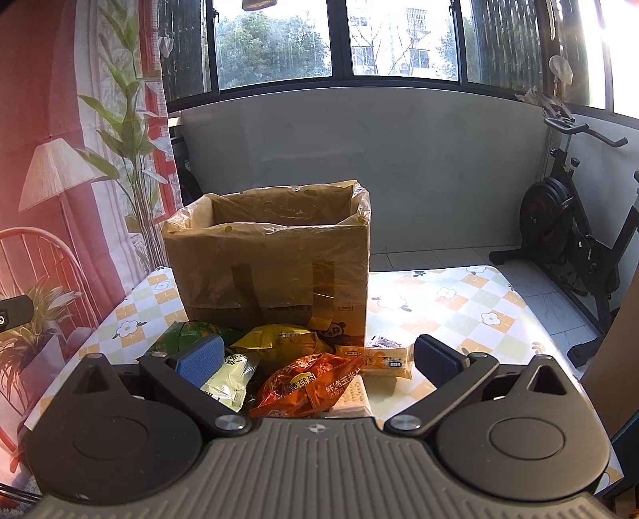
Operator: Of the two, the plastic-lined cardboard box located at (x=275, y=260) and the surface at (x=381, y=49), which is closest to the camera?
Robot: The plastic-lined cardboard box located at (x=275, y=260)
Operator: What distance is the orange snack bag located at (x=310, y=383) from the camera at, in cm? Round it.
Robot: Approximately 30 cm
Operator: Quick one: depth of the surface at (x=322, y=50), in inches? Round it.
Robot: Approximately 54 in
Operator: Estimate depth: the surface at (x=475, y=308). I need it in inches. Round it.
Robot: Approximately 20 in
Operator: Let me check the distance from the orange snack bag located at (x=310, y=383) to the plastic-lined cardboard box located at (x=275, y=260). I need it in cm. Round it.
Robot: Approximately 16 cm
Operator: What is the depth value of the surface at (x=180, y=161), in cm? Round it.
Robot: Approximately 137 cm
